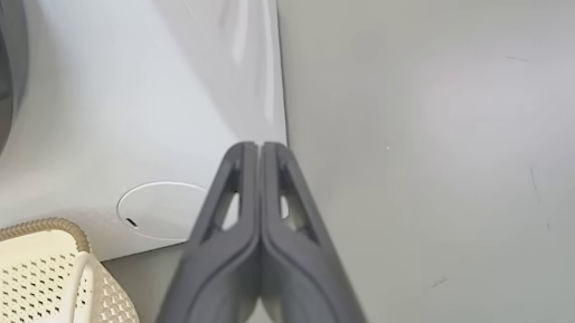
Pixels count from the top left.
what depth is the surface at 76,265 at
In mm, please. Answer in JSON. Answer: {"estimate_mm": 453}
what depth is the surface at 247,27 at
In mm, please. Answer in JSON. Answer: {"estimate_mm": 572}
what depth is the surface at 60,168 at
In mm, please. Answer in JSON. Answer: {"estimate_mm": 473}
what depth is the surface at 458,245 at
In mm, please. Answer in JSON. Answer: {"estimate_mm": 494}
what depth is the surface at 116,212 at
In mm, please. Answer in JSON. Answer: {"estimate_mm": 526}
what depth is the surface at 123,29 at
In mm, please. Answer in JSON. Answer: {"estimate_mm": 363}
